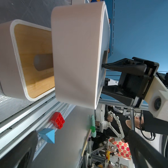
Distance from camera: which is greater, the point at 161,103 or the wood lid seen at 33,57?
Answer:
The wood lid seen at 33,57, I'd say.
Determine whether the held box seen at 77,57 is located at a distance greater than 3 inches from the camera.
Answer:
Yes
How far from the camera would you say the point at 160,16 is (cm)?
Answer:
The depth is 59.3 centimetres.
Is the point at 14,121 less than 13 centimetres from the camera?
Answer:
No
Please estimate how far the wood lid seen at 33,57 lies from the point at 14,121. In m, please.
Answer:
That's roughly 0.138 metres.
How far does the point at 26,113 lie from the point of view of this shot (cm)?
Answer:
Approximately 22.8 centimetres.
